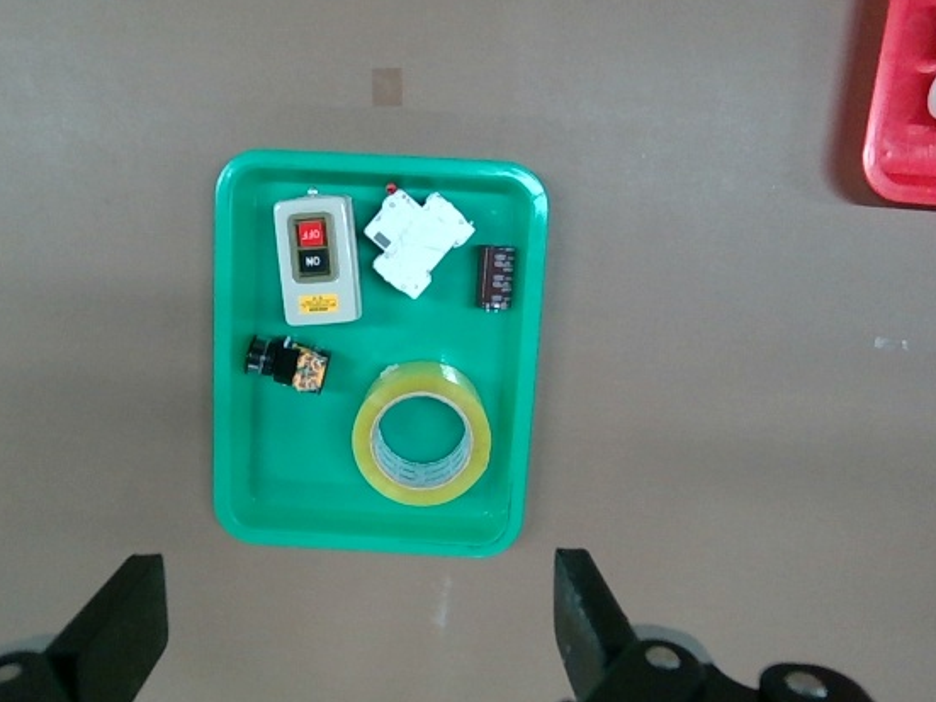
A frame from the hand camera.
Prompt: If you stood in front of the camera, facing it, which way, right or left, would you turn your head to look straight at the green tray at pixel column 291, row 486?
Response: right

Prompt: To slide the green tray at pixel column 291, row 486 away from the centre of the photo, which side of it should I push, right or left?
Response: right

